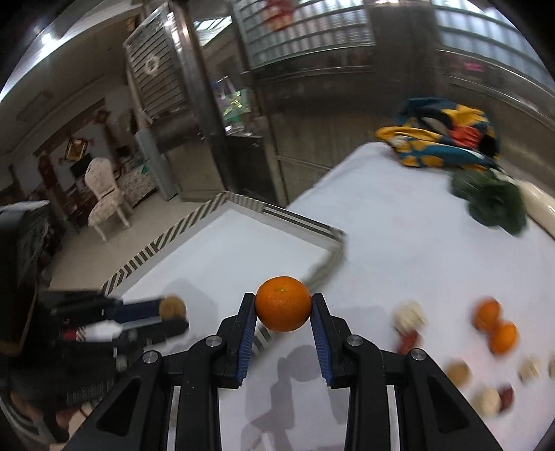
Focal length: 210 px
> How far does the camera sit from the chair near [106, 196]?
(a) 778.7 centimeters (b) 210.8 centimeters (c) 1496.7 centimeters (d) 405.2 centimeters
b
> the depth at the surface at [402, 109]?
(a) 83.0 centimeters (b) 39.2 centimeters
b
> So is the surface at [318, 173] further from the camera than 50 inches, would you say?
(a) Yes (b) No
b
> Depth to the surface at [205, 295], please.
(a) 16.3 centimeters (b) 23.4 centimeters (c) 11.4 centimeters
b
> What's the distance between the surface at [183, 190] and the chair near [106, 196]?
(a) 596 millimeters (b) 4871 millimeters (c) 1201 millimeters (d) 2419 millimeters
c
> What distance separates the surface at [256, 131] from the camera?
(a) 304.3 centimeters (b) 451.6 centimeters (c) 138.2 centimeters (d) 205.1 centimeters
c
